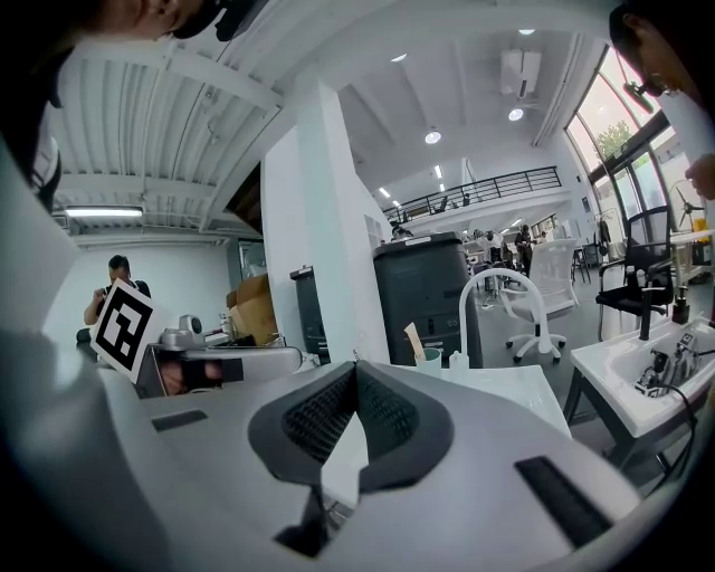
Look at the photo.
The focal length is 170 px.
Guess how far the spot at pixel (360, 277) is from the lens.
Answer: roughly 29.4 inches
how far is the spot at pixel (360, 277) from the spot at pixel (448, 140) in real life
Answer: roughly 235.8 inches
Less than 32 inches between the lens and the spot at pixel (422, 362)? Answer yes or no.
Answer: yes
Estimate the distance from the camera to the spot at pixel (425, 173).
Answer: roughly 195.3 inches
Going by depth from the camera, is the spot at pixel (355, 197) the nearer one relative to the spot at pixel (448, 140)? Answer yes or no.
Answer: yes
